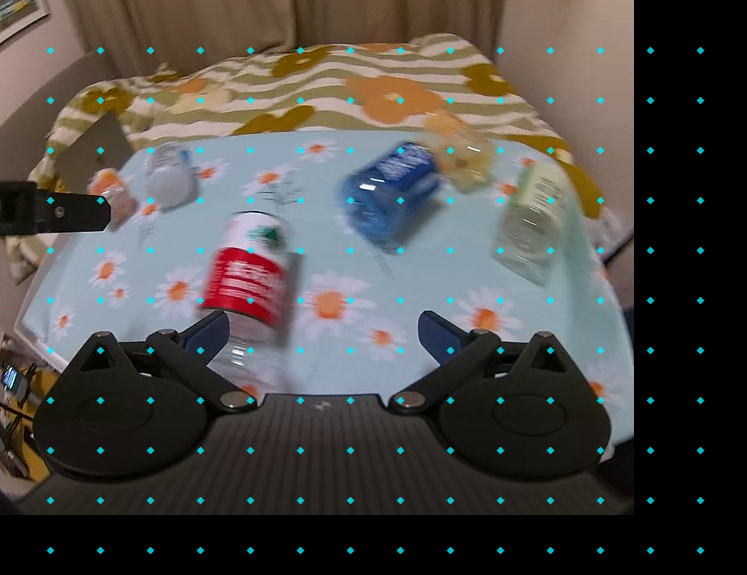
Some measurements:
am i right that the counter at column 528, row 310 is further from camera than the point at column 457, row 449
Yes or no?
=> yes
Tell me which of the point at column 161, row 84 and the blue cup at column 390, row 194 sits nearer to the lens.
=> the blue cup at column 390, row 194
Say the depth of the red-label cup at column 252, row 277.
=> 7.9 in
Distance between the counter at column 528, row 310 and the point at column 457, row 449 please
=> 9.0 in
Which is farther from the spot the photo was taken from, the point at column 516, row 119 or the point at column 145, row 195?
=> the point at column 516, row 119
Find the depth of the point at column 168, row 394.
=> 2.1 in
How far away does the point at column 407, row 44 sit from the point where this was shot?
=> 42.7 in
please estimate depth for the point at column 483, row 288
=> 8.9 in
